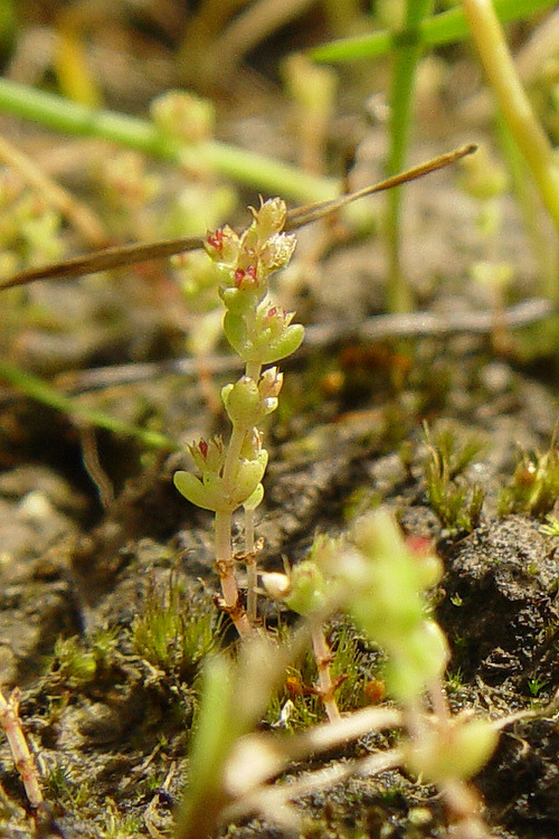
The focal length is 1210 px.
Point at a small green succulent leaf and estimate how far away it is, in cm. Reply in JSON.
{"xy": [201, 491], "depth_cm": 7.4}
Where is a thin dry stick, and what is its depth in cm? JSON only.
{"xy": [313, 338], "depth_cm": 11.1}
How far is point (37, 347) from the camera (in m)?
0.12
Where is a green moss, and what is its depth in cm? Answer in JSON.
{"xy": [446, 482], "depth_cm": 8.6}
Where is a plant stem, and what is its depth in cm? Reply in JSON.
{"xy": [228, 573], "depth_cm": 7.5}
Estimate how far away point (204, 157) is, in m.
0.12
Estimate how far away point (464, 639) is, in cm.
7.8
